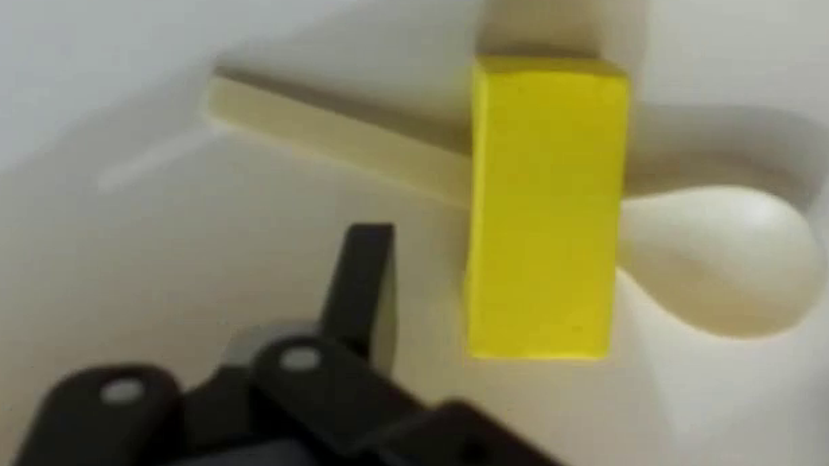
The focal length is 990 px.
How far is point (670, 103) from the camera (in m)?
0.228
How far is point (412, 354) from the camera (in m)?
0.237
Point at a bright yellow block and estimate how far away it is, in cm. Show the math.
Location: (545, 100)
Opposite edges: (541, 357), (551, 58)
Apparent span = √((551 - 541)² + (357 - 58)²) = 299 px
True span ≈ 6.4 cm
Distance = focal length · true span / apparent span = 990 · 6.4 / 299 = 21.2 cm
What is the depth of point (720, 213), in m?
0.228
